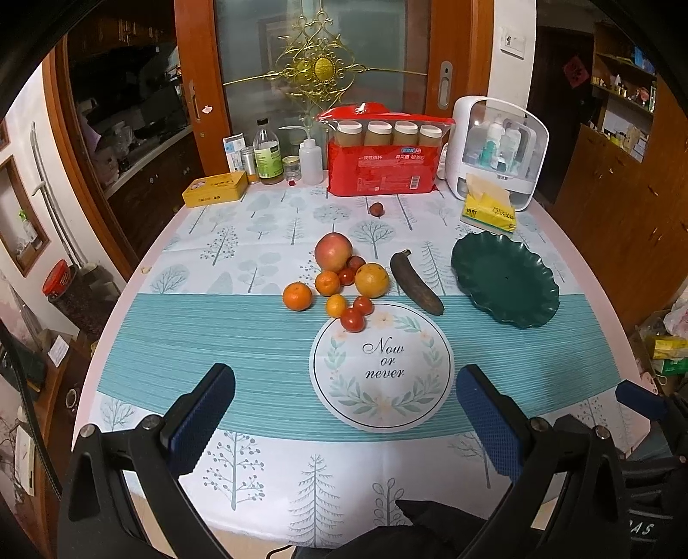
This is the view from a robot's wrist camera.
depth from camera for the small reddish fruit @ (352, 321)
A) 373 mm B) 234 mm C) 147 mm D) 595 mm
A
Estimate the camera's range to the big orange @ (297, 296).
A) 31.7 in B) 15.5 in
B
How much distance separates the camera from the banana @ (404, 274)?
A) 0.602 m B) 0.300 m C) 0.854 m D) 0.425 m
D
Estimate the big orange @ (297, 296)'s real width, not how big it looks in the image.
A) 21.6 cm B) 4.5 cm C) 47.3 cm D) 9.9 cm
B
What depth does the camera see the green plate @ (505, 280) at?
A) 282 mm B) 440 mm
B
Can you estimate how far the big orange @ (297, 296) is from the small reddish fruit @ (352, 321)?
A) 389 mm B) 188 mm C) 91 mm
C
